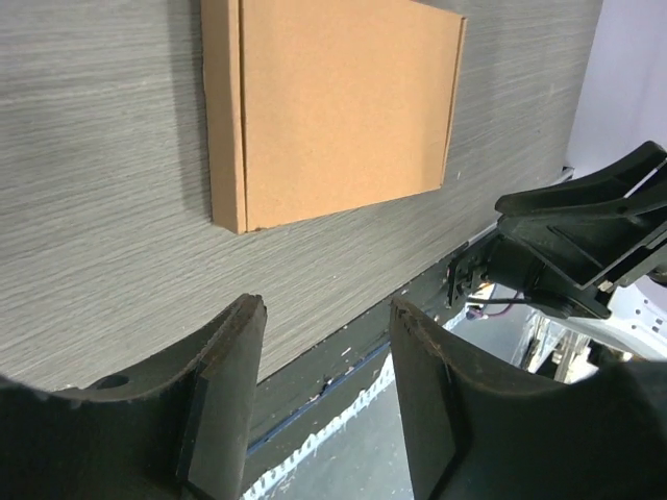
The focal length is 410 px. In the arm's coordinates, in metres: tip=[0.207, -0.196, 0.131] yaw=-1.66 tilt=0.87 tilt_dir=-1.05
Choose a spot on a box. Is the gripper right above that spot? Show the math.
Box: pixel (329, 94)
Going straight down, the gripper lands at: (173, 221)
Error right in the picture: about 0.088 m
Error up in the picture: about 0.064 m
Picture right, in the arm's axes = (cos(yaw), sin(yaw)) = (cos(-1.66), sin(-1.66)) = (-0.089, -0.996)
Picture up, in the arm's axes = (-sin(yaw), cos(yaw)) = (0.996, -0.089)
Move = error right * picture right + error up * picture up = 0.088 * (-0.089, -0.996) + 0.064 * (0.996, -0.089) = (0.056, -0.093) m
New position = tip + move = (0.207, -0.196) + (0.056, -0.093) = (0.263, -0.289) m
Distance to move = sqrt(0.056^2 + (-0.093)^2) = 0.109 m
Lined up (within 0.02 m)? 0.109 >= 0.02, so no
